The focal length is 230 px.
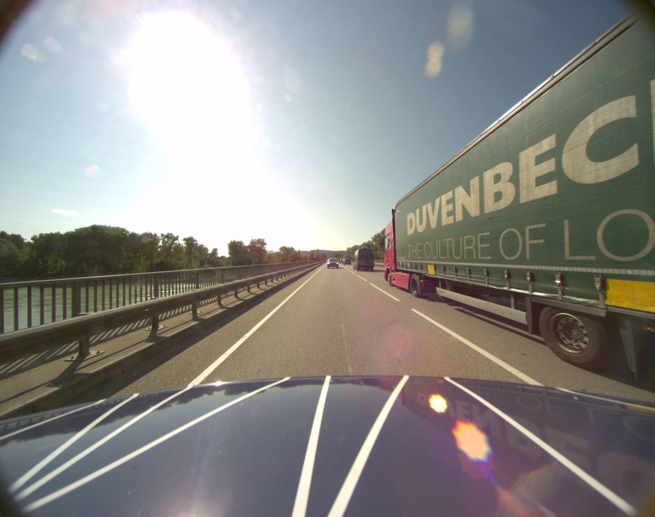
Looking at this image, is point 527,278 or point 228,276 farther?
point 228,276

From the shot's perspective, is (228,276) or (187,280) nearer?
(187,280)

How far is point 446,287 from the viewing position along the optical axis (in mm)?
6406

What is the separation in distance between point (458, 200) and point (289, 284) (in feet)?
39.3

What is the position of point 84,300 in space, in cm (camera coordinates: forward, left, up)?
(436, 464, -75)

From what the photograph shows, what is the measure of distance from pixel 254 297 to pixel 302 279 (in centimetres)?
968

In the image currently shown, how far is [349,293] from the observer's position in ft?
35.6

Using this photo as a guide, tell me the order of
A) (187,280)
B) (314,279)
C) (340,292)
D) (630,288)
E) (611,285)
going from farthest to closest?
(314,279) → (340,292) → (187,280) → (611,285) → (630,288)

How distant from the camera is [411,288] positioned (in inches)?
362

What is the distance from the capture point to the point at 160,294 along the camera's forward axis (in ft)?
21.1

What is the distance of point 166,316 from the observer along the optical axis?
14.8ft

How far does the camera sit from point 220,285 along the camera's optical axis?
9726 millimetres

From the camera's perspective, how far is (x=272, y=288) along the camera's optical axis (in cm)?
1215

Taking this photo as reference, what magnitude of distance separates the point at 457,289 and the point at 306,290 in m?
7.70

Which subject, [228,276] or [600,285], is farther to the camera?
[228,276]

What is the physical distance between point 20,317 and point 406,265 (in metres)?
9.86

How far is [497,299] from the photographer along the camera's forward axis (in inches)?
183

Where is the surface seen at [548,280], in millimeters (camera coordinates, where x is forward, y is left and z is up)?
(3317, -3167, -278)

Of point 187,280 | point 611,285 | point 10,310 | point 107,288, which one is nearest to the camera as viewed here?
point 611,285

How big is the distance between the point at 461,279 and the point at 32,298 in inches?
311

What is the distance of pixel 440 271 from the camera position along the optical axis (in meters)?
6.45

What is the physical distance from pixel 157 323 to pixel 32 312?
5.36 ft

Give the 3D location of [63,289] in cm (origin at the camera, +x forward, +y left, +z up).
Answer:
(395, 456, -49)
